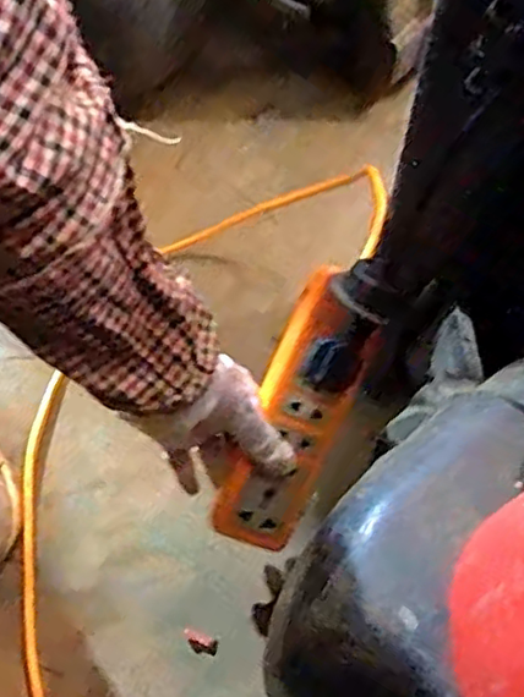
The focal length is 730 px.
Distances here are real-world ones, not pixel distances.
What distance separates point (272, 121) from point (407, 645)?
699mm

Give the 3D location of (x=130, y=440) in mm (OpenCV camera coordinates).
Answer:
(-106, 75, 580)

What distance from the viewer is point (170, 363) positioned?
1.224ft

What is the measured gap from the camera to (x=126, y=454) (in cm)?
57.4

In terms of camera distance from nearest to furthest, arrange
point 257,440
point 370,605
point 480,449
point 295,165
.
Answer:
point 370,605 < point 480,449 < point 257,440 < point 295,165

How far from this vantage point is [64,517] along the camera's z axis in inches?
21.38

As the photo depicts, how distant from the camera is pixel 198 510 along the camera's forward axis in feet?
1.81

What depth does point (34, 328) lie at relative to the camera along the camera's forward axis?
33.7 cm

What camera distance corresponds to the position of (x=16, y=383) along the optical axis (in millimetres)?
623

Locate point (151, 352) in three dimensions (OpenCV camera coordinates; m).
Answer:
(-0.056, 0.003, 0.370)

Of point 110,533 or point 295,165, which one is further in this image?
point 295,165

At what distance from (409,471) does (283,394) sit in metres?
0.19

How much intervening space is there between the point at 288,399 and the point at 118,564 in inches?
7.26

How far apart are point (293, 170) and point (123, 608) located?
0.54 m

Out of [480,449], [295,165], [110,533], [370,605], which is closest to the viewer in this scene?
[370,605]

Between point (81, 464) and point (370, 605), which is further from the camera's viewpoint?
point (81, 464)

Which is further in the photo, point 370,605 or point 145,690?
point 145,690

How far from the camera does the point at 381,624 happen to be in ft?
0.83

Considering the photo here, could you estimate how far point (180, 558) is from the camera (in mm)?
533

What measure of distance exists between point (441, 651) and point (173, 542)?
324 mm

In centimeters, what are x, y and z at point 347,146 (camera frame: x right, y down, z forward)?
(9.3, -22.2, 84.5)

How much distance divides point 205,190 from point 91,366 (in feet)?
1.56

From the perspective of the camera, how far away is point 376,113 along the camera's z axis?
32.47 inches
